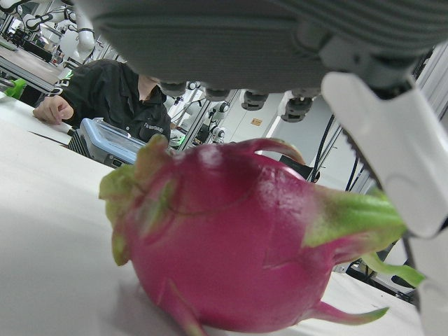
Operator: How far from the camera would you say the fruit located at column 231, row 245 is? Use cm. No need to be exact.
Robot: 14 centimeters
Operator: Please estimate how far pixel column 349, row 73 lies from the palm located at column 245, row 36. Use cm. No need to be exact.
Robot: 3 centimeters
Operator: how far away is the palm located at column 245, row 36 from the camera in this shot
Use cm. No need to be exact.
Robot: 8 centimeters
Operator: Distance of pixel column 71, row 104 from camera < 70 centimeters? Yes or no?
Robot: no
Operator: How much distance lies between pixel column 83, row 173 and the fruit located at column 231, row 245, point to point? Use cm. No need to be exact.
Robot: 24 centimeters
